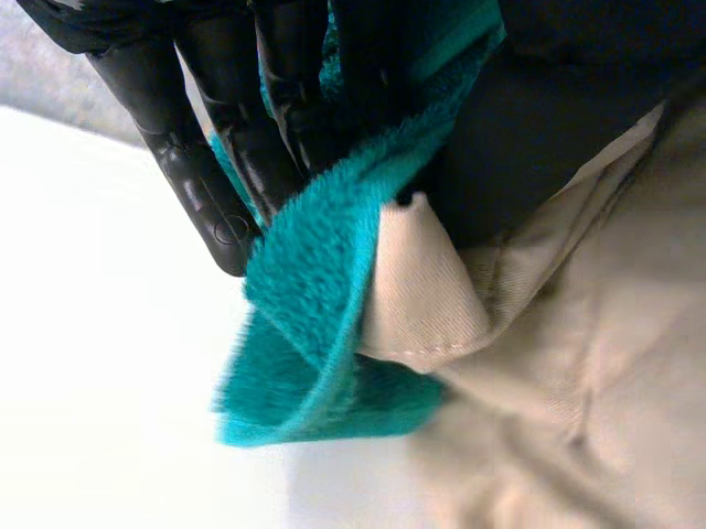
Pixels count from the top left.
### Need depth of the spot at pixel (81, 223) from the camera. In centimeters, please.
45.7

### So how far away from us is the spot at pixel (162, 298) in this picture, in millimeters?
427

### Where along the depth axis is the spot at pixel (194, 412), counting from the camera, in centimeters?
36.6

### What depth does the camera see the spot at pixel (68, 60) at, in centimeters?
46.0

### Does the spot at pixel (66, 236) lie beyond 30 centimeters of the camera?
yes

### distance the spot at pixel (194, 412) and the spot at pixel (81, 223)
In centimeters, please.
24.8

